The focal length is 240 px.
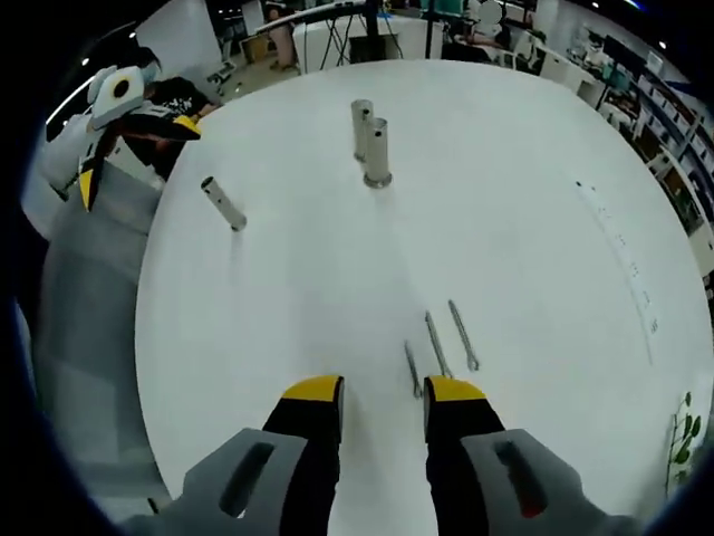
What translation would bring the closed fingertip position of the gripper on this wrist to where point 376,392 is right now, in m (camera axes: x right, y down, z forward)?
(0.000, 0.014, 0.014)

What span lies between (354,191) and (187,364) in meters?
0.217

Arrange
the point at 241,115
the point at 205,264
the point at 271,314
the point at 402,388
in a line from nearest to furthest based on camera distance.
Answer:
the point at 402,388, the point at 271,314, the point at 205,264, the point at 241,115

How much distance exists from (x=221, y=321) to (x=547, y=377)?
259 mm

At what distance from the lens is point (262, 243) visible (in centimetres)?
19.1

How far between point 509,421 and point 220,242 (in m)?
0.285

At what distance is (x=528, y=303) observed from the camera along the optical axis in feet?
0.507

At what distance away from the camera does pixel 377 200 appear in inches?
7.91

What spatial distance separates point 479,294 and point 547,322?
0.065 meters

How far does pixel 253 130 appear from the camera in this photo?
11.12 inches

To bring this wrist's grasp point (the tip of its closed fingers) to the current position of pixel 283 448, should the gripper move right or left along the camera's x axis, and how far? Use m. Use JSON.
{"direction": "left", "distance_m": 0.029}

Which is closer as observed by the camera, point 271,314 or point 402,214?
point 271,314

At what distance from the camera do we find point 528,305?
154 millimetres

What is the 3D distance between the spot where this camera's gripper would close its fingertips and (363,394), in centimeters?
2.2

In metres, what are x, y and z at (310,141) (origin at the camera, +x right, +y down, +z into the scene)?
(-0.072, -0.160, 0.249)

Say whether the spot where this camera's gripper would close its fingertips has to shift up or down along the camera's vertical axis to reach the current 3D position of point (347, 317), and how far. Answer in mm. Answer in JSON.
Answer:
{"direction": "up", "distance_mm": 32}

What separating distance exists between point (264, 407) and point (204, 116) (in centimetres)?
60.5

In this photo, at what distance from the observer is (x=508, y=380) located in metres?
0.134

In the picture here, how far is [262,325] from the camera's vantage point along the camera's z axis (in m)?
0.161

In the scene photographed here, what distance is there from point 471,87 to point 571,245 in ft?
1.147

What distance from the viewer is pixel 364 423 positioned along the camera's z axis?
0.131m

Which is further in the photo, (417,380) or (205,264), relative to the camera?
(205,264)

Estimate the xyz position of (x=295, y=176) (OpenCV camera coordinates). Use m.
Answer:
(-0.078, -0.100, 0.223)

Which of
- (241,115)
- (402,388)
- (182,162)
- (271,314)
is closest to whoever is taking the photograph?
(402,388)

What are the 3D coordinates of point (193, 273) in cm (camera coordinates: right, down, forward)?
(-17.2, -0.1, 18.5)

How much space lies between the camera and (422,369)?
0.470ft
